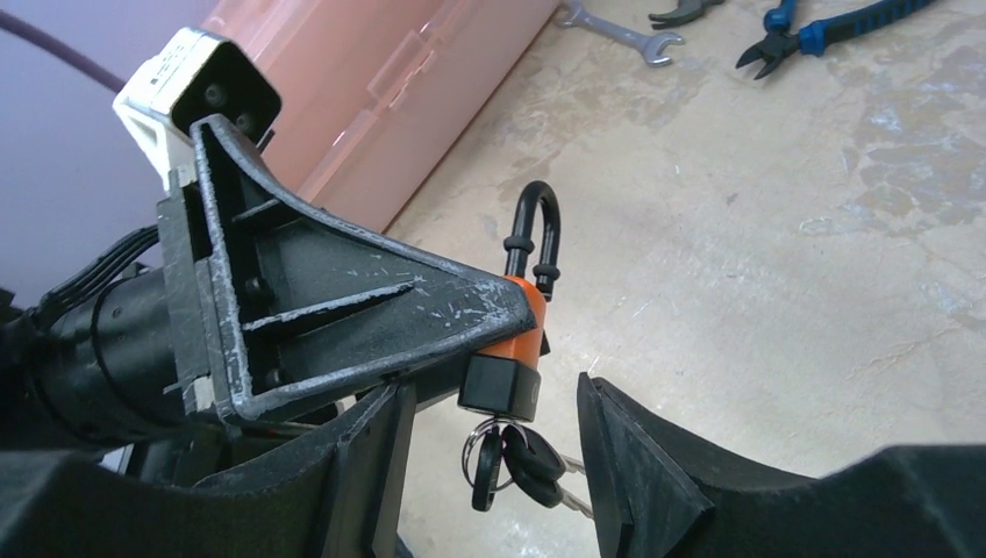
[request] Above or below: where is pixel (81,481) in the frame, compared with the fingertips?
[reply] below
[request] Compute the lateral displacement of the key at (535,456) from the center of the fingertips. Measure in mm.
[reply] right: 13 millimetres
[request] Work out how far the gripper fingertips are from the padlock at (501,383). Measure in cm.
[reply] 0.3 centimetres
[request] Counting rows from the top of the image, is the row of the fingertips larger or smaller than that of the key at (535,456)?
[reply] smaller
